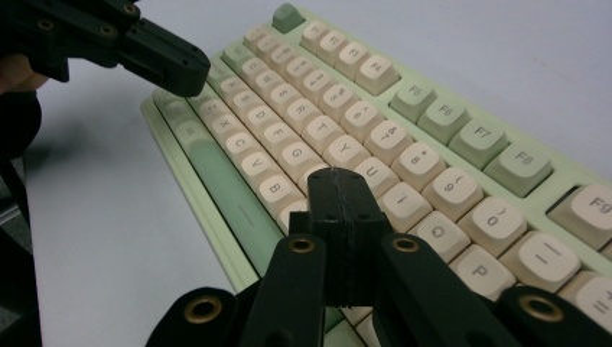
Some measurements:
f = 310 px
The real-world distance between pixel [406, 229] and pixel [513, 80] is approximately 14 cm.
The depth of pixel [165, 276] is 16 cm.
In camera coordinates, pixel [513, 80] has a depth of 20 cm.
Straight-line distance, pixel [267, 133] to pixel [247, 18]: 20 cm.
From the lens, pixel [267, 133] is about 17 cm away.
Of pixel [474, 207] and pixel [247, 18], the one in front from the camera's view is pixel [474, 207].
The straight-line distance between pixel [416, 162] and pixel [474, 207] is 3 cm.
